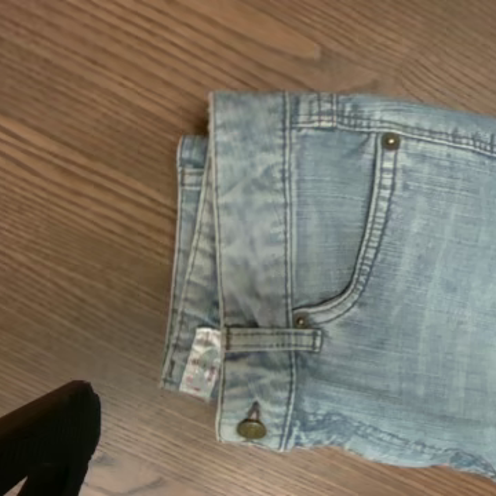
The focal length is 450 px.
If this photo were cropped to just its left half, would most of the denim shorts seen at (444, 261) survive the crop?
no
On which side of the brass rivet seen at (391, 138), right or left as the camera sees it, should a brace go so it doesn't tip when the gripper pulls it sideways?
left
